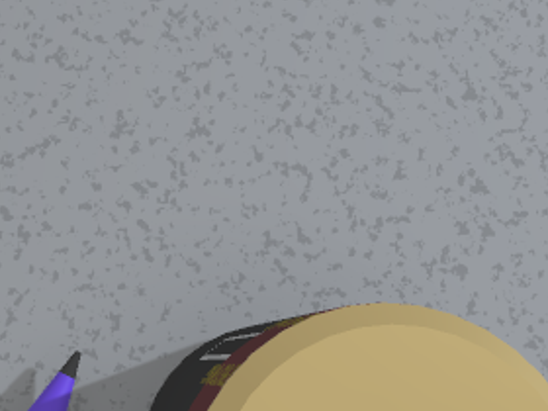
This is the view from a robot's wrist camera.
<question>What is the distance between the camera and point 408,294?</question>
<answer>Approx. 290 mm</answer>
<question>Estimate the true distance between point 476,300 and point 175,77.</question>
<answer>Approx. 110 mm</answer>
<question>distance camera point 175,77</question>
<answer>Approx. 286 mm</answer>
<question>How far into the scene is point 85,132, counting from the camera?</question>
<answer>Approx. 278 mm</answer>
